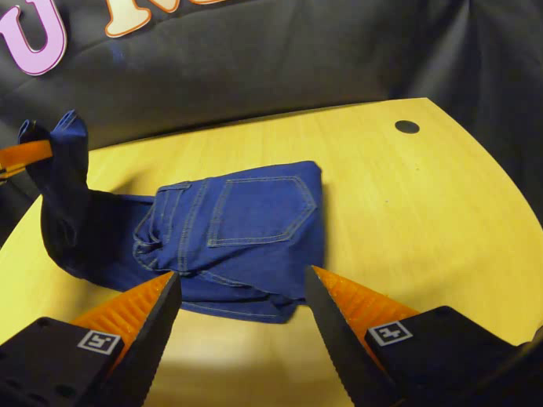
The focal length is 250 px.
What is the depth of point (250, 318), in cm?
25.3
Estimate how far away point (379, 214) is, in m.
0.326
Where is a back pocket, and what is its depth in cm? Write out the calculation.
Position in the image: (264, 207)
Edges: (213, 213), (316, 207)
Size in pixels = sqrt((316 - 213)^2 + (213 - 207)^2) = 103 px
True size ≈ 13.2 cm
Depth = focal length * true size / size in pixels = 250 * 13.2 / 103 = 32.0 cm
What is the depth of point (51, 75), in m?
0.548
